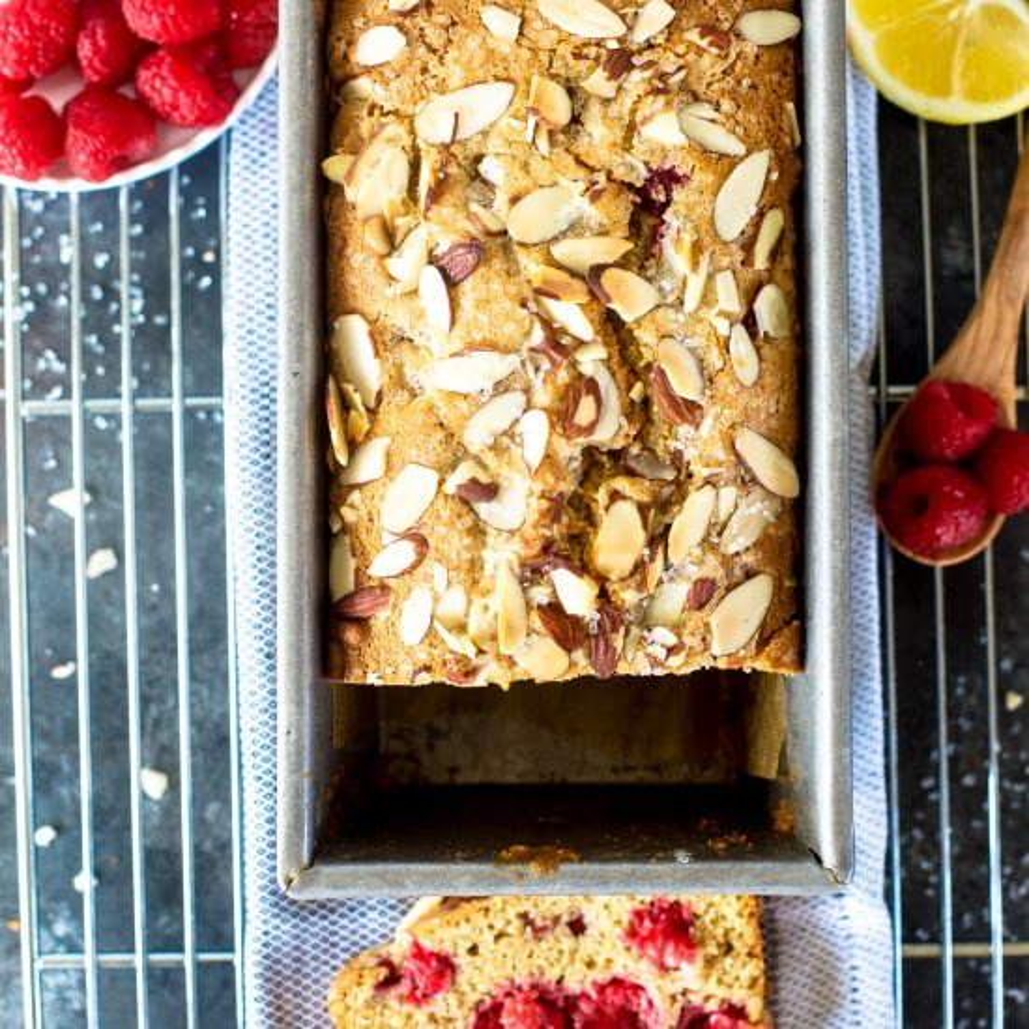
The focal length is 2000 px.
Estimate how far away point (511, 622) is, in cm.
39.1
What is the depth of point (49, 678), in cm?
49.1
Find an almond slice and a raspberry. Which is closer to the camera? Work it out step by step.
Almond slice: pixel (464, 113), depth ≈ 39.2 cm
Raspberry: pixel (934, 509), depth ≈ 44.8 cm
Comparison: 39.2 < 44.8
Closer to the camera: almond slice
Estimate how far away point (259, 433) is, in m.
0.453
